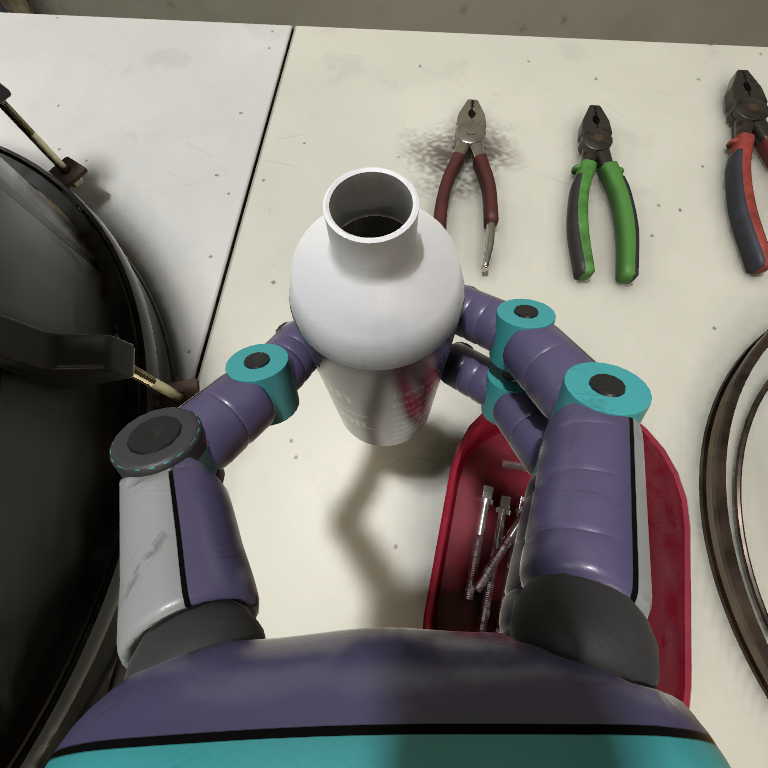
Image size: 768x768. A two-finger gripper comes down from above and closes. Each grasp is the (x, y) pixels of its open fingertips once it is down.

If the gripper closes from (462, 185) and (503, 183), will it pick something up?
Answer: Yes

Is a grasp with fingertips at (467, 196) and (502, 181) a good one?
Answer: Yes

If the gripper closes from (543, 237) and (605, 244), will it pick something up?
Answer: Yes

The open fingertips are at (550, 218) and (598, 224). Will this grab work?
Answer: Yes

